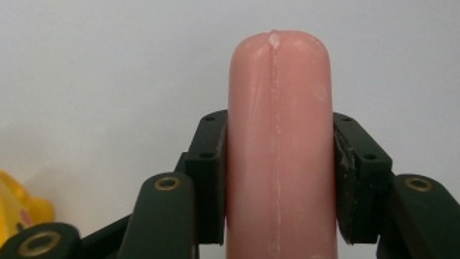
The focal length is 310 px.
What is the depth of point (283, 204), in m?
0.070
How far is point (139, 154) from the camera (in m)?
0.218
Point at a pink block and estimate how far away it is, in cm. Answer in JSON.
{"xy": [282, 217], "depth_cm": 6.9}
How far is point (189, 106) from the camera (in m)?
0.231
